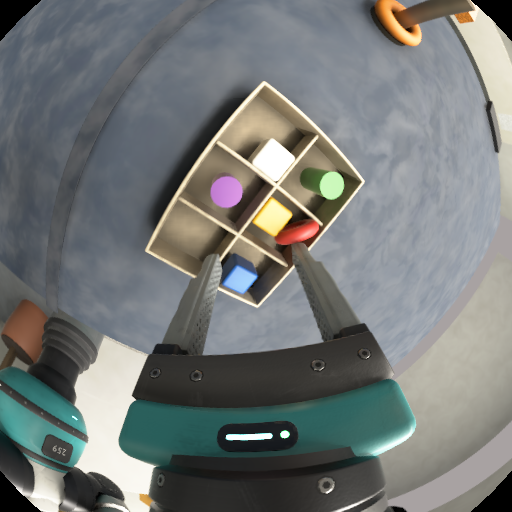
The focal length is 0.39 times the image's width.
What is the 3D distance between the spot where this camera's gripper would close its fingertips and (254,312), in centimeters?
10.2

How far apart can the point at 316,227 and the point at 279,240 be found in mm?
33

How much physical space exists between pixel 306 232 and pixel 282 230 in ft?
0.093

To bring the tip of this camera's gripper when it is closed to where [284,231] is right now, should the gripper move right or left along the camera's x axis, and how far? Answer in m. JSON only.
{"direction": "right", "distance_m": 0.023}

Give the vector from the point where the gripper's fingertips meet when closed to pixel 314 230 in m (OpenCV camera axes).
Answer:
(0.048, -0.022, -0.009)

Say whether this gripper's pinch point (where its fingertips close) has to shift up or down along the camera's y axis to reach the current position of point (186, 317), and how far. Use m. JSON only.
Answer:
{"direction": "down", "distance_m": 0.030}

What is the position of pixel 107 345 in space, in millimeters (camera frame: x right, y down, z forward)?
(-1039, 626, 1041)

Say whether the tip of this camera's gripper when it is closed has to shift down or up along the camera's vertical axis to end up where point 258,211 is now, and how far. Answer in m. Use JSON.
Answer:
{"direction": "up", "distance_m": 0.037}

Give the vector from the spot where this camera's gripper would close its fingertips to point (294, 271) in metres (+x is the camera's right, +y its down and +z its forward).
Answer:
(0.044, 0.016, 0.057)

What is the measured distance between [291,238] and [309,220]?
2.8 centimetres

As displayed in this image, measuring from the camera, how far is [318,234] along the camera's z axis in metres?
0.172

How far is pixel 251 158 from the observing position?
0.465 feet

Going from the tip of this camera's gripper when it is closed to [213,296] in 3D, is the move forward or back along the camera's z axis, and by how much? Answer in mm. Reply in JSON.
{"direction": "back", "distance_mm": 37}

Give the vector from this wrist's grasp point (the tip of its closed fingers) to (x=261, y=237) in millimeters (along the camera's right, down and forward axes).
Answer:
(5, -19, 27)

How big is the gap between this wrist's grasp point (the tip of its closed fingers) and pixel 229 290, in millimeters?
43

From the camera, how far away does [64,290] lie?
0.176 meters

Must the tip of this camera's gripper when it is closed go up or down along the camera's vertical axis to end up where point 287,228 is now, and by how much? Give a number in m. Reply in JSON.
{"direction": "up", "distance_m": 0.027}

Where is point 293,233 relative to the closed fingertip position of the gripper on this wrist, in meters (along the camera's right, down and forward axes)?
(0.030, -0.019, -0.011)

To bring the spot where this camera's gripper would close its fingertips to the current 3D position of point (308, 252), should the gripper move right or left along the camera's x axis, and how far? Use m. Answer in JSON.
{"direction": "right", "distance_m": 0.038}

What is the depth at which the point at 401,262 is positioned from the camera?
0.858 feet
